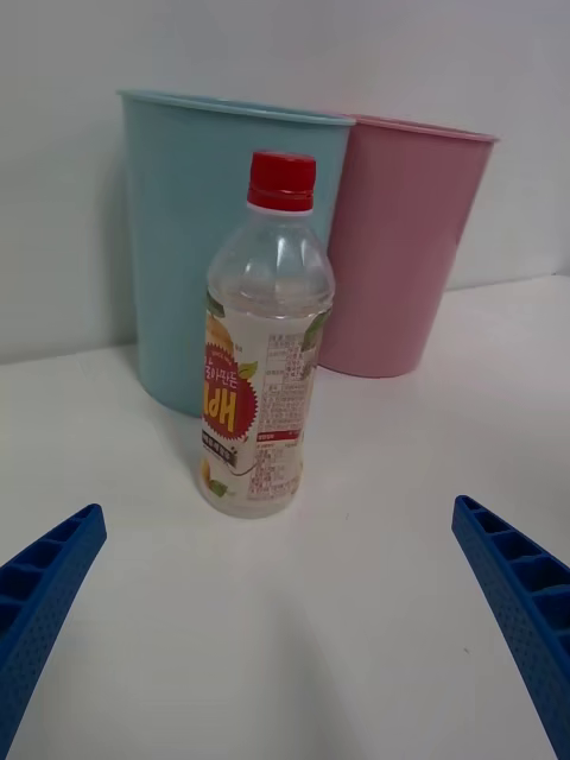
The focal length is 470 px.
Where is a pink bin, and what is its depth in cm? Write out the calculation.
Location: (404, 238)
Opposite edges: (377, 377), (423, 126)
Span in pixels = sqrt((423 - 377)^2 + (377 - 126)^2) = 255 px
Real span ≈ 22.6 cm
Depth = focal length * real span / span in pixels = 470 * 22.6 / 255 = 41.7 cm
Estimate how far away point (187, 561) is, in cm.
26.4
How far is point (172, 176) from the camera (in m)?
0.288
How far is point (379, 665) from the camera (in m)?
0.221
